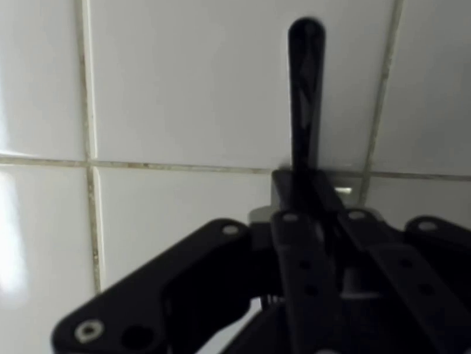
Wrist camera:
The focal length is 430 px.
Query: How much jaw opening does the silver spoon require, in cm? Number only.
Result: 1.1
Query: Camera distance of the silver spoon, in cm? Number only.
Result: 15.4
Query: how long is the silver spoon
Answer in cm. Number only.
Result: 5.6
